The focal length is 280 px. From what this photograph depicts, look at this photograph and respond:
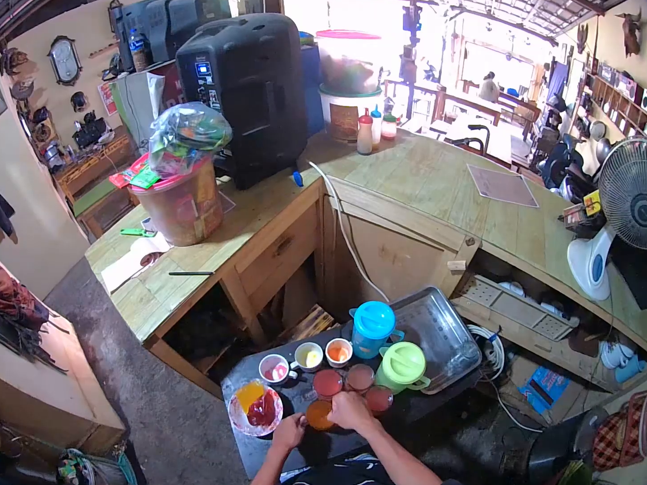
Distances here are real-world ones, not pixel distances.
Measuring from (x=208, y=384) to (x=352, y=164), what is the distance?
3.041ft

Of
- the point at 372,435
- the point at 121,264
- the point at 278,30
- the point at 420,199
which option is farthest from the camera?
the point at 420,199

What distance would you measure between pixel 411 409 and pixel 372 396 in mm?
205

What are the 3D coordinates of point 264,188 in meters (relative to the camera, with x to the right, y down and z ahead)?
(-0.195, -0.178, 0.889)

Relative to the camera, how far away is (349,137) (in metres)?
1.007

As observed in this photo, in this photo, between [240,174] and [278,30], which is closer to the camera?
[278,30]

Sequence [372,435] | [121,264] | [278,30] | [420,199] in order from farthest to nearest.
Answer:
[420,199] → [121,264] → [278,30] → [372,435]

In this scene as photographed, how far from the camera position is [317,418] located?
602 mm

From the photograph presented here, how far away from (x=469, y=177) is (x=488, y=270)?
0.374 metres

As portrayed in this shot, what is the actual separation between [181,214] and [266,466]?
646mm

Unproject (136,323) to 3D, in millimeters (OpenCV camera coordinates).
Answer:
(-459, 201, 542)

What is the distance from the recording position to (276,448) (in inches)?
19.09

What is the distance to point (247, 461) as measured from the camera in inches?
22.09

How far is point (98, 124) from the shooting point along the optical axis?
2.150 m

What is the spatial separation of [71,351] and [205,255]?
1.426 m

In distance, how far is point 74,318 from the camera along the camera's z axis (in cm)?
142.0

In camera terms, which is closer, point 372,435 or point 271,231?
point 372,435

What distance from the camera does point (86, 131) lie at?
2091 mm

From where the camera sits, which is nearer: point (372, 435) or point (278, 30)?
point (372, 435)

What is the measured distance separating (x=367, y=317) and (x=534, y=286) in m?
0.892

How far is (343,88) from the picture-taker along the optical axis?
2.903ft

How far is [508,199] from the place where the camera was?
2.762ft

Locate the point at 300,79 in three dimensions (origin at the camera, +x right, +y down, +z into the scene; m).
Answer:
(-0.063, -0.513, 0.756)
